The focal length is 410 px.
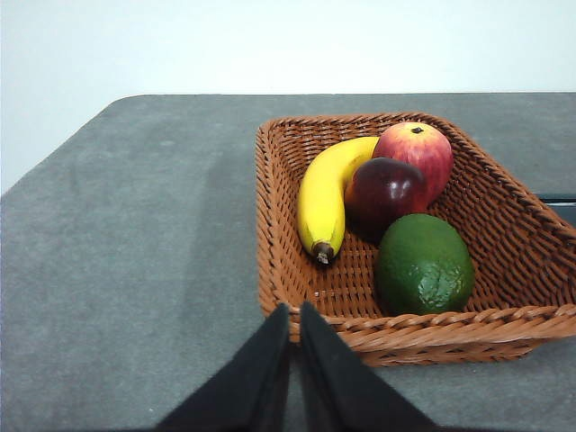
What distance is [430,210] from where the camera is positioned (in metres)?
0.371

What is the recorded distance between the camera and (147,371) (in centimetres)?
24.1

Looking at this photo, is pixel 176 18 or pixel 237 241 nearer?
pixel 237 241

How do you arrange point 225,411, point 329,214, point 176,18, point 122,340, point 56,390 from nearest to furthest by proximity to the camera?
point 225,411, point 56,390, point 122,340, point 329,214, point 176,18

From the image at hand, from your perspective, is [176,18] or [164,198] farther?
[176,18]

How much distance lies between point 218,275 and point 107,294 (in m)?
0.079

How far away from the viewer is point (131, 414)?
219 millimetres

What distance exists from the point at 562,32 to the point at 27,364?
0.823 m

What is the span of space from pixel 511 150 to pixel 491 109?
15.8 centimetres

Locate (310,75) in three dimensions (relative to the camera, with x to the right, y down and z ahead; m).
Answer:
(0.026, -0.238, 0.690)

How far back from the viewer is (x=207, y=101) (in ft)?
2.214

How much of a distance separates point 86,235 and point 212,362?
0.185 meters

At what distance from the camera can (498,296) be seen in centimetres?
27.9

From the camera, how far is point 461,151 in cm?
36.6

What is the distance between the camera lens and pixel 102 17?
62.4 cm

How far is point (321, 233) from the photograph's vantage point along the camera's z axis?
28.3cm

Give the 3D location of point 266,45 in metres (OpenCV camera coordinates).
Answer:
(-0.045, -0.275, 0.659)

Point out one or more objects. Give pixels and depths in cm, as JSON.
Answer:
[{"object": "dark maroon fruit", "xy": [385, 189], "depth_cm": 30.0}, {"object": "red-orange fruit", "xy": [416, 153], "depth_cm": 33.4}, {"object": "avocado", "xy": [424, 265], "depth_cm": 23.4}, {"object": "brown woven basket", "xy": [423, 328], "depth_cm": 18.9}, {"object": "yellow banana", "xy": [326, 193], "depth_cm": 31.6}]
